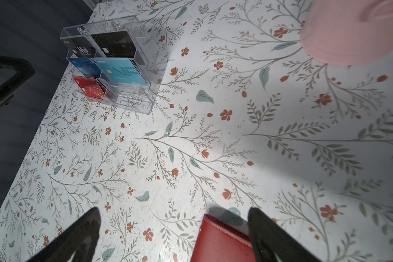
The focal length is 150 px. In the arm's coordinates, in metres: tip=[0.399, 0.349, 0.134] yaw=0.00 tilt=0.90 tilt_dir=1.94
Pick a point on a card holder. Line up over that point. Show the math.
Card holder: pixel (221, 245)
Spot straight below the gripper: (211, 202)
Gap right in the picture: about 0.010 m
Gap up in the picture: about -0.041 m
Picture right, in the arm's axes = (cos(yaw), sin(yaw)) = (cos(0.00), sin(0.00)) = (1.000, 0.000)
Picture up, in the arm's axes = (-sin(yaw), cos(yaw)) = (0.000, 1.000)
Move = gap right * picture right + gap up * picture up = 0.010 * (1.000, 0.000) + (-0.041) * (0.000, 1.000) = (0.010, -0.041) m
New position = tip + move = (0.399, 0.349) + (0.010, -0.041) = (0.409, 0.308) m
Length of the move = sqrt(0.010^2 + (-0.041)^2) = 0.042 m
Already lined up (within 0.02 m)? 0.042 >= 0.02, so no
